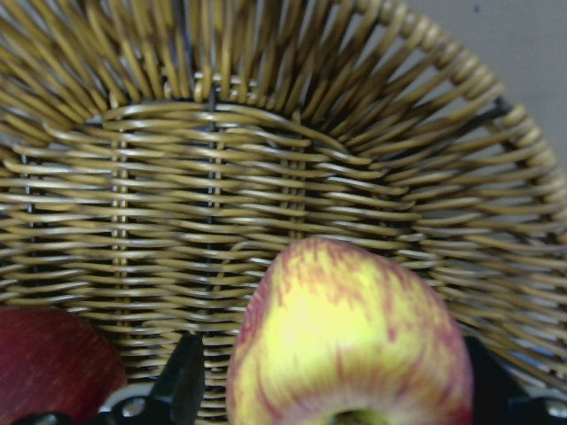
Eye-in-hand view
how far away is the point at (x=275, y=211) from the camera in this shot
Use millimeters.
The point at (x=275, y=211) sits about 146 millimeters away.
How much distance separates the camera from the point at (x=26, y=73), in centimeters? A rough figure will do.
I'd say 12 centimeters.
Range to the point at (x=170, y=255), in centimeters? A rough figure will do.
Somewhere near 15 centimeters.
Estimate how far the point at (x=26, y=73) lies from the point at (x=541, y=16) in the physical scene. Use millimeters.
It's about 165 millimeters.
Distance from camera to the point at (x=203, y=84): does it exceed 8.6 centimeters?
yes
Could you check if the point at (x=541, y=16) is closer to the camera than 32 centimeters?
yes
